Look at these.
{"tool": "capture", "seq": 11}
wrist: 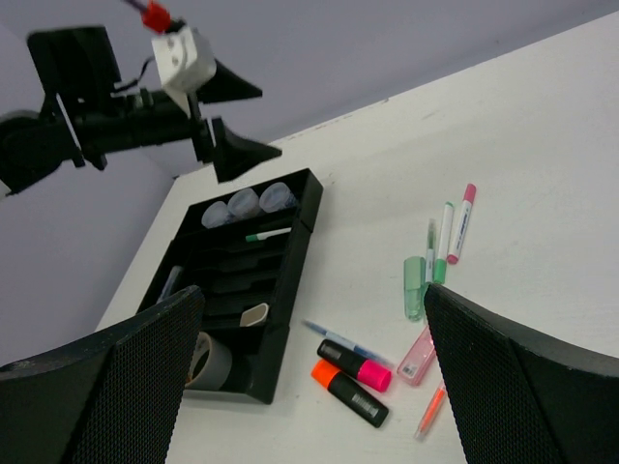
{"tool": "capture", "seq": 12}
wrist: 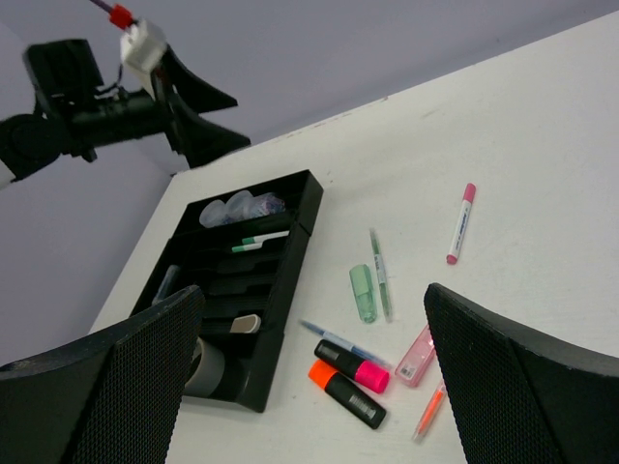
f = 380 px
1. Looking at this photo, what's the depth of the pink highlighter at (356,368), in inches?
About 17.0 inches.
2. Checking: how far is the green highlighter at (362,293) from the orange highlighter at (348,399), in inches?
About 5.3 inches.
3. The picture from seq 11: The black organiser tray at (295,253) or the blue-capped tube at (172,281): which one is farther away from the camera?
The blue-capped tube.
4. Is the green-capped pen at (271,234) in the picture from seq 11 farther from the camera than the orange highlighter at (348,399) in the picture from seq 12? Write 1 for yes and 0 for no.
1
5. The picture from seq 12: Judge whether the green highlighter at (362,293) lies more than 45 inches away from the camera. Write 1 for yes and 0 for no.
0
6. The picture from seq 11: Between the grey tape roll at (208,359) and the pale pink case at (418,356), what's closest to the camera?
The pale pink case.
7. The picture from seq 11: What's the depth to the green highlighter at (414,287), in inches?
About 18.2 inches.
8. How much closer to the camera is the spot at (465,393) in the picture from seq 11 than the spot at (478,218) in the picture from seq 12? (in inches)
14.7 inches.
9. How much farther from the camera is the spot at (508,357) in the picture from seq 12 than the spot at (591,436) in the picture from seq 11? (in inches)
1.0 inches.
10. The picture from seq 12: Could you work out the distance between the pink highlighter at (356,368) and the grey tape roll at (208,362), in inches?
About 8.7 inches.
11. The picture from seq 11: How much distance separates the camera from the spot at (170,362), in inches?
About 4.5 inches.
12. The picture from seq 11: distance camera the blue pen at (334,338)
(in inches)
About 19.2 inches.
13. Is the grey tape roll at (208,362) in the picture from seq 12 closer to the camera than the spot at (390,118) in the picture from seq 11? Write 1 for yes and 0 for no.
1
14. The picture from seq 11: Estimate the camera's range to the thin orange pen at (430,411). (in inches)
About 14.9 inches.
